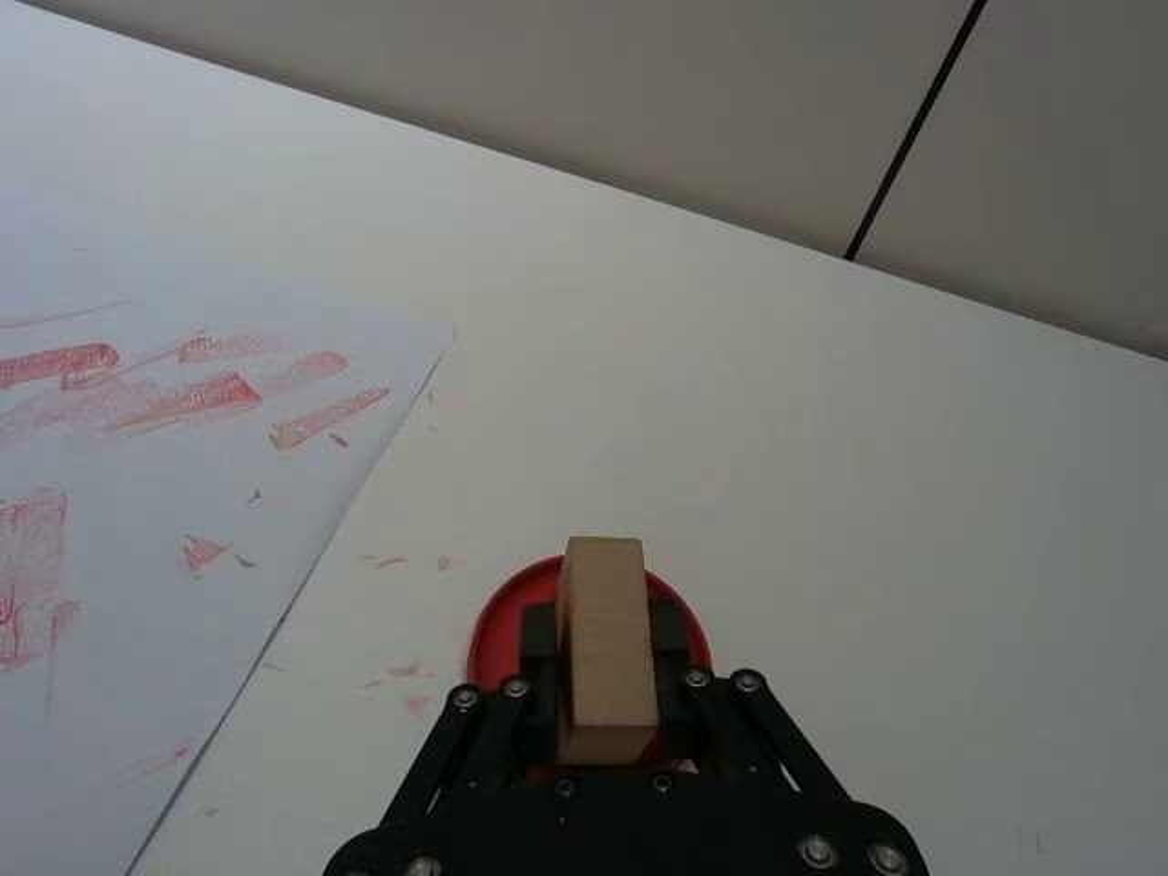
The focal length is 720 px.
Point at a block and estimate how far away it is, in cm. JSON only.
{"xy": [603, 601], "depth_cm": 15.7}
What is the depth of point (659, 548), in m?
0.234
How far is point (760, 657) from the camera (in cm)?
21.6
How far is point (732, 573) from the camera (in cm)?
23.3
